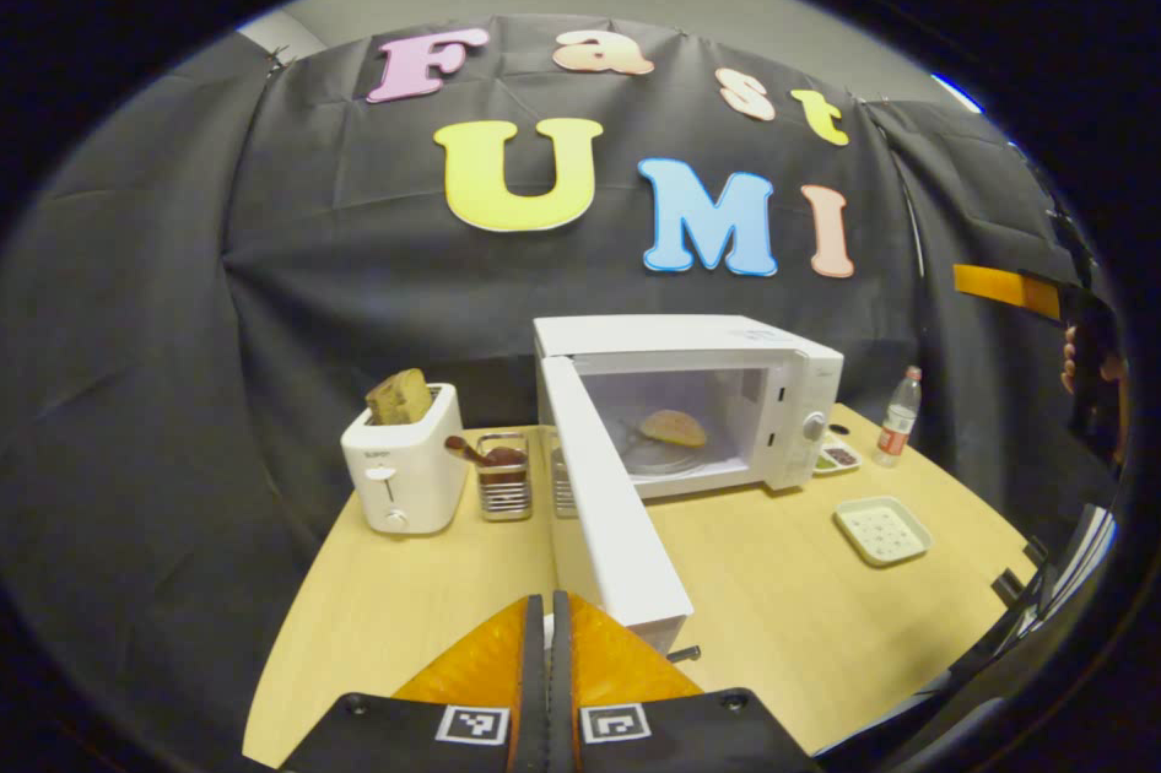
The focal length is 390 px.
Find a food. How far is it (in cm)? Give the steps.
Pixel: (673, 427)
Opposite edges: (644, 421), (706, 434)
Apparent size = sqrt((706 - 644)^2 + (434 - 421)^2) = 63 px
True size: about 11.2 cm
Distance from the camera = focal length * true size / apparent size = 390 * 11.2 / 63 = 69.3 cm
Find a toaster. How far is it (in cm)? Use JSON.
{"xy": [400, 471], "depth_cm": 46.2}
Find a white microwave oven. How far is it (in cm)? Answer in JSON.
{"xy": [744, 342], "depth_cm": 49.6}
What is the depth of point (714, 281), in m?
0.808
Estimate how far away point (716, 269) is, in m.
0.795
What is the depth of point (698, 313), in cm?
83.7
